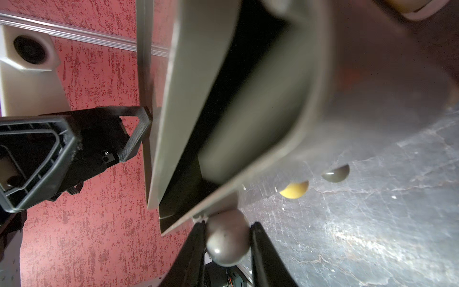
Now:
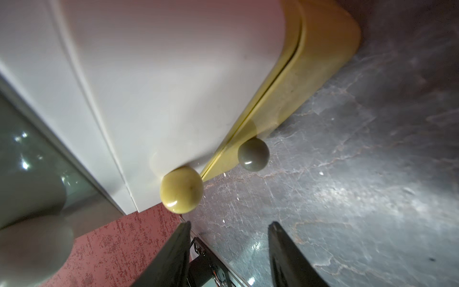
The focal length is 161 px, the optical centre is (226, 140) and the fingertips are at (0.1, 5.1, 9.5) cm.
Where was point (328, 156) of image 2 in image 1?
[405, 183]
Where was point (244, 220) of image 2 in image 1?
[285, 231]
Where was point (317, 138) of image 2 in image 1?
[395, 166]
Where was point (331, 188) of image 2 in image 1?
[403, 212]
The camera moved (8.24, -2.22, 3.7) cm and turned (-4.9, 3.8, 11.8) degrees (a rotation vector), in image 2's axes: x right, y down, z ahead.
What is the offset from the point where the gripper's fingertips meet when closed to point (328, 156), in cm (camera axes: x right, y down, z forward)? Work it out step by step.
Match in image 1: (405, 183)
Lens distortion: small
With the camera's turn undone = (405, 183) rotated by (4.9, -3.8, -11.8) degrees = (385, 133)
Disparity in x = 385 - 328 = 57 px
Pixels from centre = 385 - 226 = 159 px
Depth = (focal length * move right - pixels from centre * move ahead) / disparity = (161 * 8.24 - 159 * 3.7) / 57 = (1326.64 - 588.3) / 57 = 738.34 / 57 = 13.0 cm
Right of the camera = (x - centre x) * depth / focal length = (328 - 226) * 13.0 / 161 = 8.2 cm
Down from the camera = (y - centre y) * depth / focal length = (156 - 140) * 13.0 / 161 = 1.3 cm
Offset = (right, down, depth) - fingertips = (8.2, 1.3, 13.0) - (0.1, 5.1, 9.5) = (8.1, -3.8, 3.5) cm
Would closing now pinch that exact spot? no
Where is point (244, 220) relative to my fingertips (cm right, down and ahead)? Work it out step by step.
Match in image 1: (285, 231)
Lens distortion: small
With the camera's turn undone = (285, 231) rotated by (4.9, -3.8, -11.8) degrees = (286, 200)
Disparity in x = 286 - 244 = 42 px
Pixels from centre = 286 - 226 = 60 px
Depth = (focal length * move right - pixels from centre * move ahead) / disparity = (161 * 8.24 - 60 * 3.7) / 42 = (1326.64 - 222) / 42 = 1104.64 / 42 = 26.3 cm
Right of the camera: about 2.9 cm
Down from the camera: about 12.3 cm
Offset = (right, down, depth) - fingertips = (2.9, 12.3, 26.3) - (0.1, 5.1, 9.5) = (2.8, 7.2, 16.8) cm
Would closing now pinch that exact spot? no
